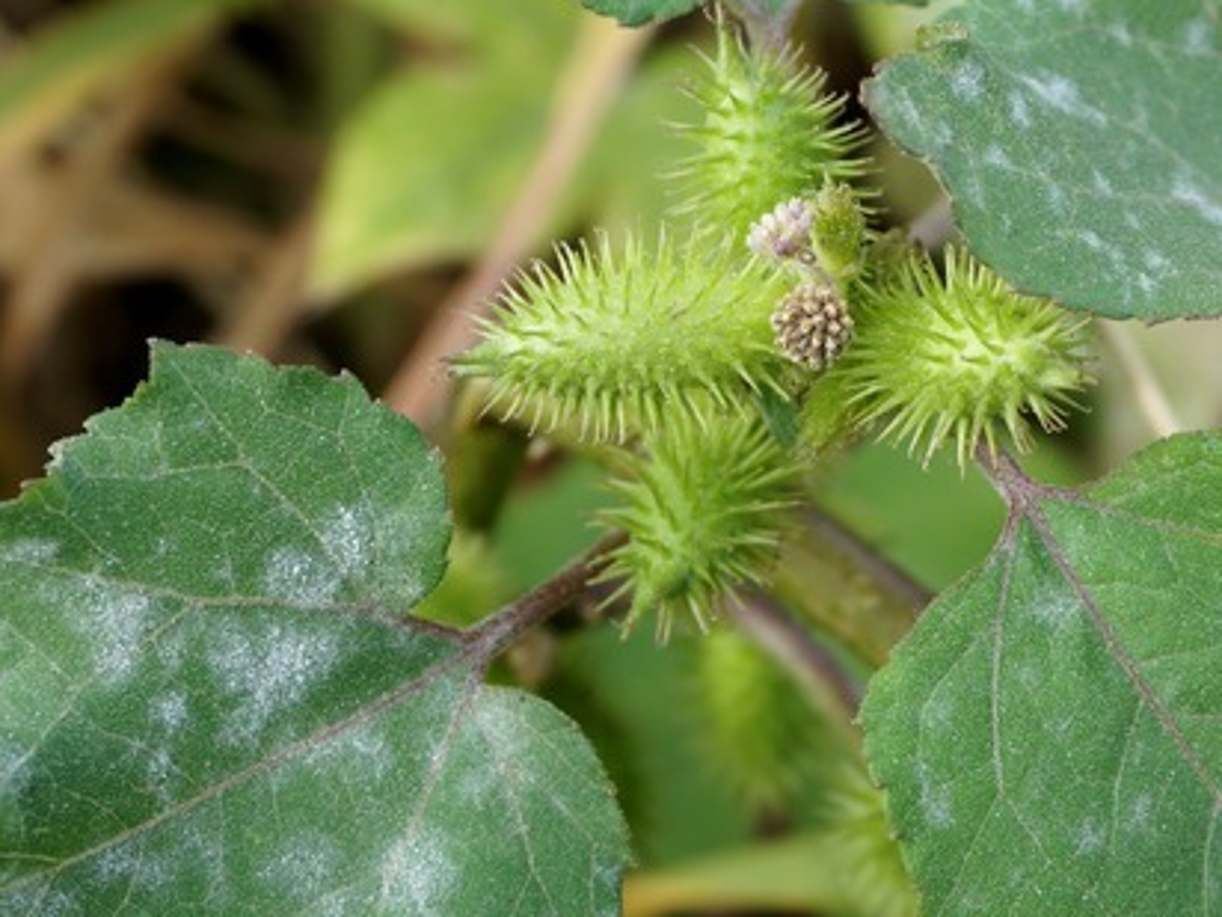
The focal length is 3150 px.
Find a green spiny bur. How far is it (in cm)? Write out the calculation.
Location: (630, 339)
Opposite edges: (458, 372), (781, 298)
Size in the image = sqrt((781 - 458)^2 + (372 - 298)^2) = 331 px
Physical size ≈ 2.0 cm
Depth = focal length * physical size / size in the image = 3150 * 2.0 / 331 = 19.0 cm
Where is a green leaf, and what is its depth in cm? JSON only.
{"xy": [238, 734], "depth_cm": 19.2}
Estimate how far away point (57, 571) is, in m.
0.190
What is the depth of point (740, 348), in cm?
19.1
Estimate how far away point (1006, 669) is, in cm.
19.1
